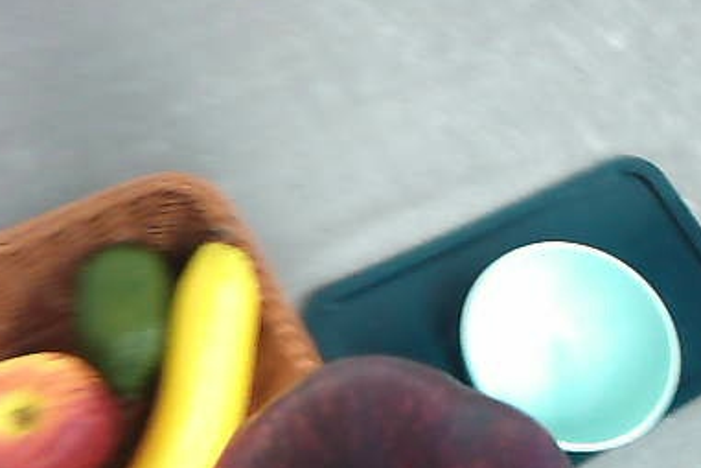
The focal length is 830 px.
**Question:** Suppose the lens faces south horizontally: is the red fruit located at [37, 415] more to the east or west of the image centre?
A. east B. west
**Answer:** A.

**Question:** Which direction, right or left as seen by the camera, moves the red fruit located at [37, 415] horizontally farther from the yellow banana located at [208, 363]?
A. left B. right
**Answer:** A.

